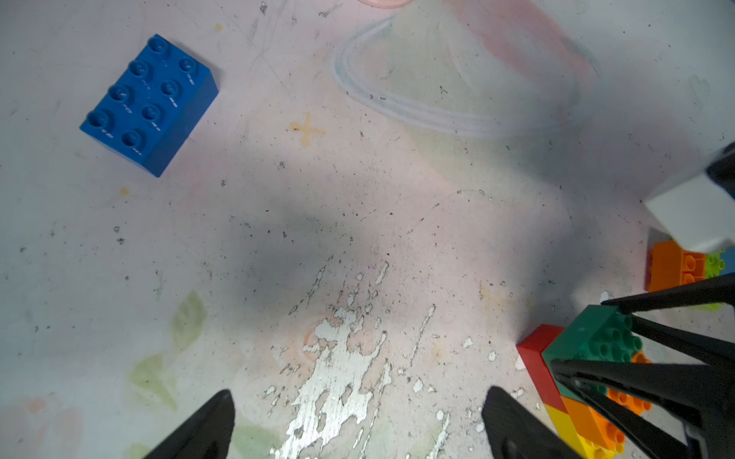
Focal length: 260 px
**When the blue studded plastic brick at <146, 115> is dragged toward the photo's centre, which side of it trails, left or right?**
Left

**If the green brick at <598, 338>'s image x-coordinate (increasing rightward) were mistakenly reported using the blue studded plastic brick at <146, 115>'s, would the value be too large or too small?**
Too small

